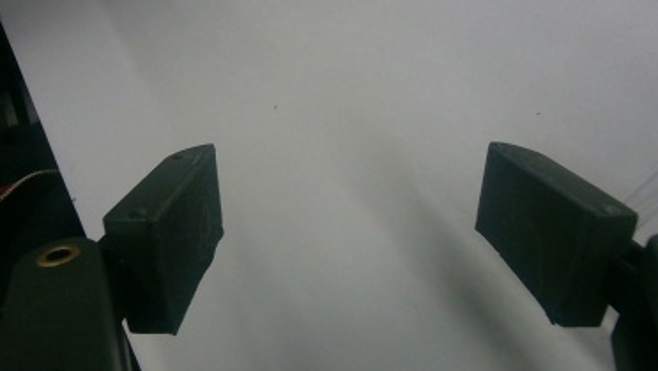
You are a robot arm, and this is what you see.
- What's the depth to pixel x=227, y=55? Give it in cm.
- Around 20.4 cm
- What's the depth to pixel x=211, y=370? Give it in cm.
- Around 15.0 cm
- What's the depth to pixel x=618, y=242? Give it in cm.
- Around 6.9 cm
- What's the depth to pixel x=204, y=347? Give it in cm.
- Around 15.4 cm
